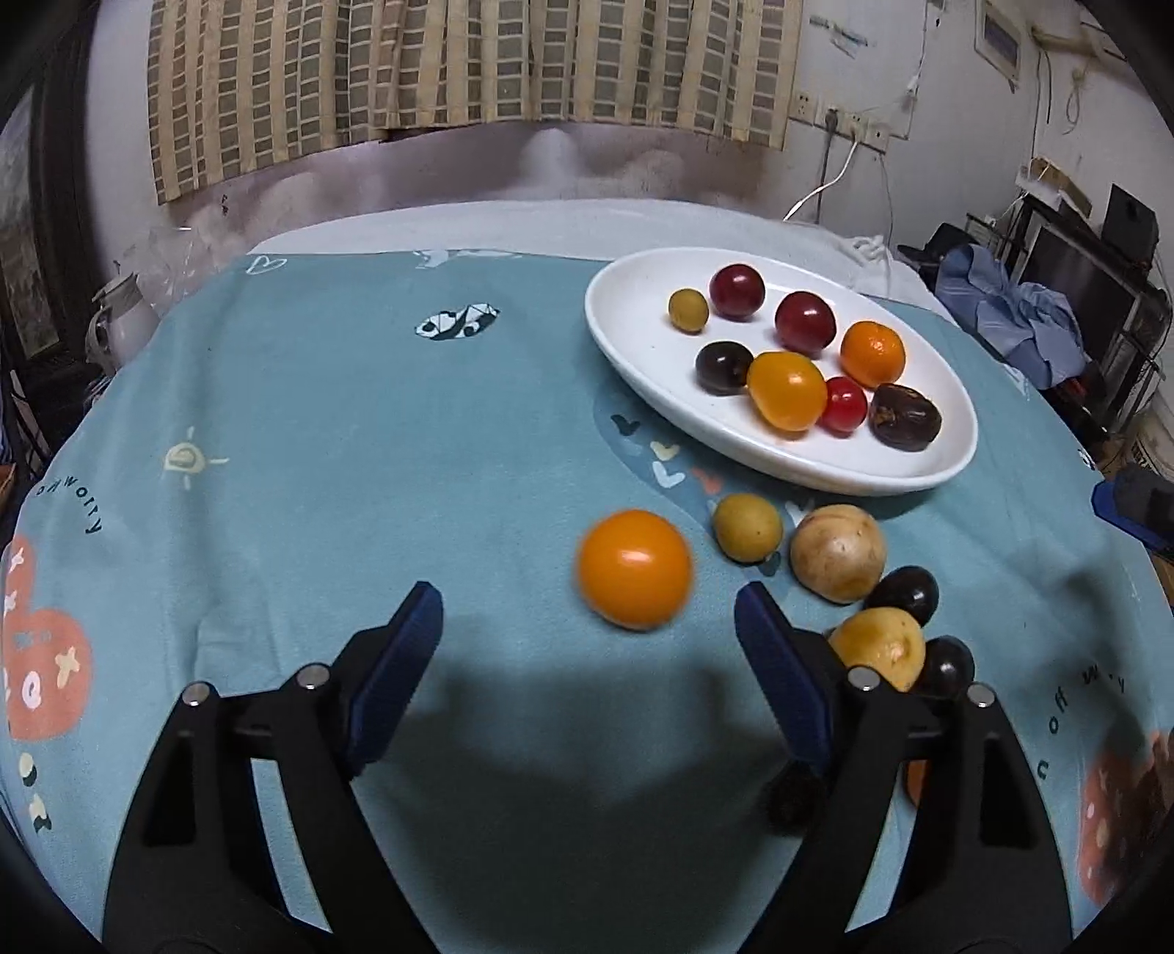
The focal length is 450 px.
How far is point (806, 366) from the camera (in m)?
0.192
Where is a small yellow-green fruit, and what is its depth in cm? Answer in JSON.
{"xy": [748, 527], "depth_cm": 15.5}
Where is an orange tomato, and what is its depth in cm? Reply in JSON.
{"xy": [634, 569], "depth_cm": 12.8}
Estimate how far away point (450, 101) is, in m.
0.566
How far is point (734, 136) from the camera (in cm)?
70.8
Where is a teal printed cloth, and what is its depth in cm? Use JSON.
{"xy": [367, 441], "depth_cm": 19.6}
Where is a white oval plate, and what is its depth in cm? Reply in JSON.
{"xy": [909, 463], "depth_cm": 19.8}
